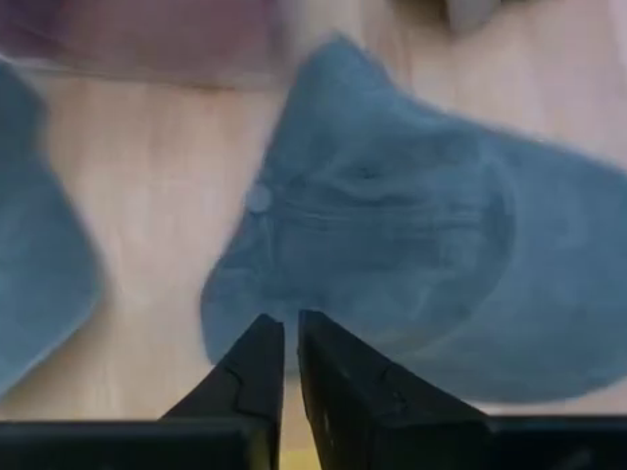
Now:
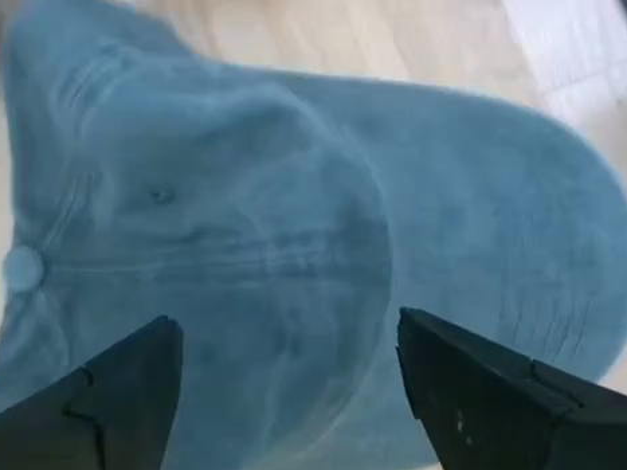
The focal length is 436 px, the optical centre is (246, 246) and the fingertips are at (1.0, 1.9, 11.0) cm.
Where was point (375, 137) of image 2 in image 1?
[519, 166]
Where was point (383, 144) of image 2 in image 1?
[523, 171]
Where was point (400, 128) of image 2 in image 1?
[537, 167]
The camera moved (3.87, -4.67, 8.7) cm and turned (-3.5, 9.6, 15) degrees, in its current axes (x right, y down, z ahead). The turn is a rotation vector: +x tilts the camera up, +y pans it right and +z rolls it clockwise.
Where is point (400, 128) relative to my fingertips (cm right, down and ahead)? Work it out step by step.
In image 1: (537, 167)
Lens distortion: small
With the camera's turn undone = (537, 167) rotated by (3.5, -9.6, -15) degrees = (415, 88)
Disparity in y = 88 - 128 = -40 px
Pixels from centre = 88 - 246 = -158 px
Depth = (focal length * move down - pixels from centre * move ahead) / disparity = (436 * (-4.67) - (-158) * 8.7) / (-40) = (-2036.12 - (-1374.6)) / (-40) = -661.52 / (-40) = 16.5 cm
Right of the camera = (x - centre x) * depth / focal length = (400 - 246) * 16.5 / 436 = 5.8 cm
Down from the camera = (y - centre y) * depth / focal length = (128 - 246) * 16.5 / 436 = -4.5 cm
From the fingertips = (right, down, depth) - fingertips = (5.8, -4.5, 16.5) - (1.0, 1.9, 11.0) = (4.8, -6.4, 5.5) cm
Between the fingers? no
